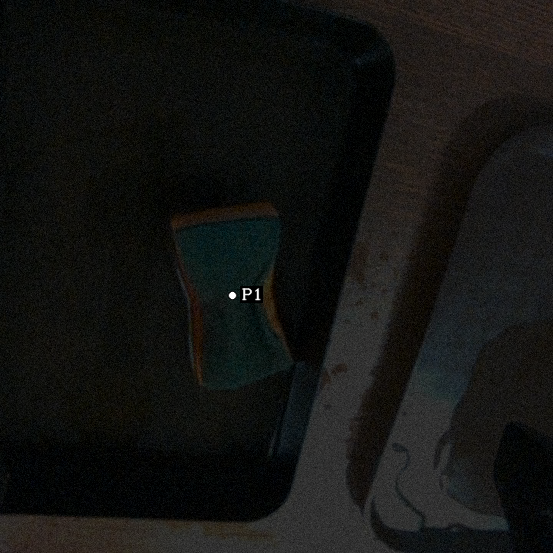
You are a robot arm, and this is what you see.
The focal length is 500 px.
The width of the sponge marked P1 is 5cm.
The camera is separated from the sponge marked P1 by 26cm.
